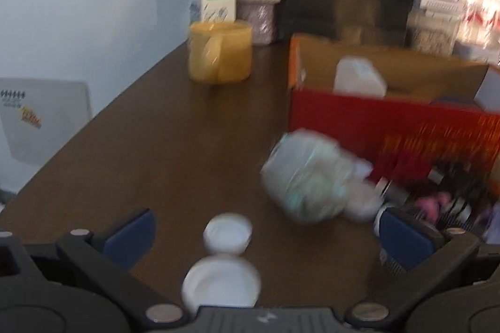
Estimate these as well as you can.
Give the depth of the cardboard box near <441, 108> relative to the camera. (in mm)

289 millimetres

Could you tell me the width of the yellow mug? (in mm)

93 millimetres

How far from the camera would you say the yellow mug is? (in mm)

452 millimetres

